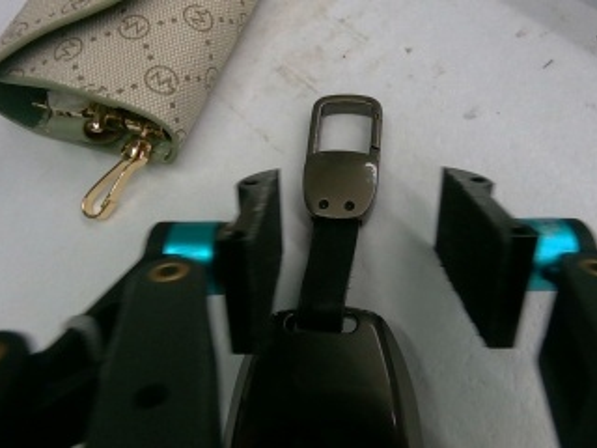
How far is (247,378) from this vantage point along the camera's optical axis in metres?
0.081

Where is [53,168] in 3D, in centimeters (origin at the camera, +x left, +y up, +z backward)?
(7.7, 1.7, -13.3)

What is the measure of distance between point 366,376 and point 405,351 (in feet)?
0.081

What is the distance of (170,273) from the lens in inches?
2.71

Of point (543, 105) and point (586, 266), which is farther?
point (543, 105)

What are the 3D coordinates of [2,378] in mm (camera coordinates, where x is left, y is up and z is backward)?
(36, -19, -52)

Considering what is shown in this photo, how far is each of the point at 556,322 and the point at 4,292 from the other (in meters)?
0.137

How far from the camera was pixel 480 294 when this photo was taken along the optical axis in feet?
0.250

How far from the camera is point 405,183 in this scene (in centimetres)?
11.5

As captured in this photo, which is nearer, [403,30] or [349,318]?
[349,318]

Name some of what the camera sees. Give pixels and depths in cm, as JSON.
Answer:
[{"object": "car key", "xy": [329, 364], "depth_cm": 7.9}]

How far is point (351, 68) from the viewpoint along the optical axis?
0.133 m

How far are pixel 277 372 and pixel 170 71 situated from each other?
0.280ft

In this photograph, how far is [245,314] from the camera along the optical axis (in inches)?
3.04

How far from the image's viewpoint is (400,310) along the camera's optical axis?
10.2 cm

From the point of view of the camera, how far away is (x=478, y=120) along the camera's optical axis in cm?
12.0

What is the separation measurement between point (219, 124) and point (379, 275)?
0.229 feet

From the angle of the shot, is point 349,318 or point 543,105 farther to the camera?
point 543,105
